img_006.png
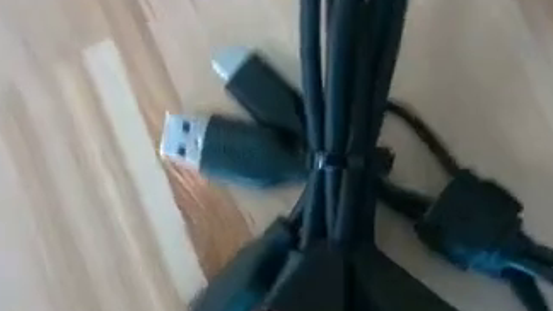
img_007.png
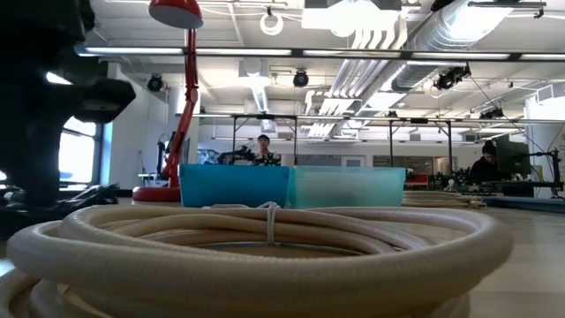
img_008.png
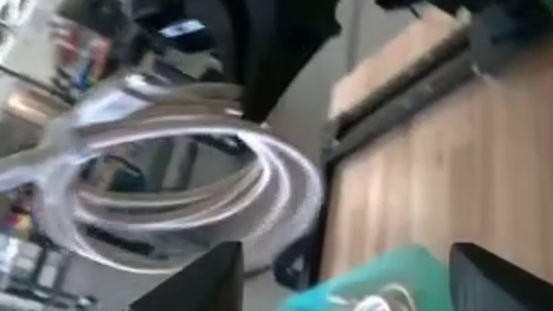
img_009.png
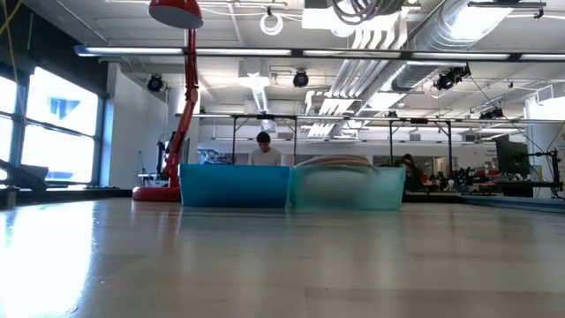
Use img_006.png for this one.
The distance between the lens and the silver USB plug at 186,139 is 14.4 centimetres.
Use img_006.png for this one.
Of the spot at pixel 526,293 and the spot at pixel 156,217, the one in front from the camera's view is the spot at pixel 526,293.
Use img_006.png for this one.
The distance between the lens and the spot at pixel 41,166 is 15.4 centimetres.
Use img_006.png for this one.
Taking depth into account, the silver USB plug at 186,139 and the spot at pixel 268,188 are 2.6 centimetres apart.
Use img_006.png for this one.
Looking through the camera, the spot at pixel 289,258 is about 12.4 centimetres away.
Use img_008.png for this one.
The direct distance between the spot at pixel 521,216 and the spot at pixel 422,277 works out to 11.5 centimetres.
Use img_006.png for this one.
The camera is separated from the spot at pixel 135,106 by 15.0 centimetres.
